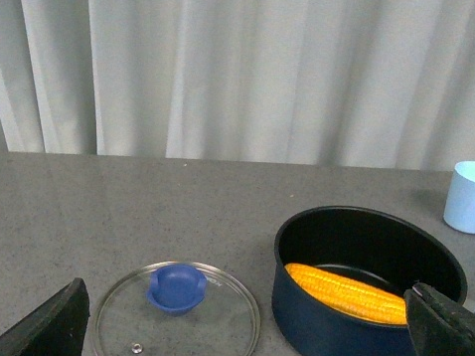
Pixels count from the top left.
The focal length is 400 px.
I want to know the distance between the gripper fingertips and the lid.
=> 31.3 cm
